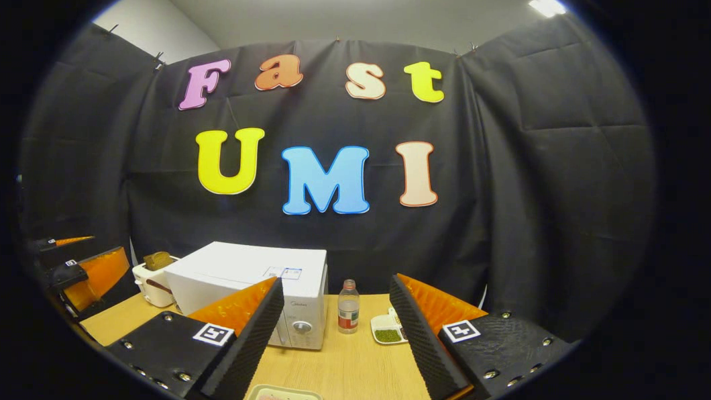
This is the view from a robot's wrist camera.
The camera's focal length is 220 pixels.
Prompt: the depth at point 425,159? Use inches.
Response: 34.2in

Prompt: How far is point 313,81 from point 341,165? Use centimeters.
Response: 46.8cm

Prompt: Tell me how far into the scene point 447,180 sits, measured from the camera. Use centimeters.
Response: 87.6cm

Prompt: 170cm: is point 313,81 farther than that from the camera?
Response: no

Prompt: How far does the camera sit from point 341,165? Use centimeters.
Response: 84.4cm

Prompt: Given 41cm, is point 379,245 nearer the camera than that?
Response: no

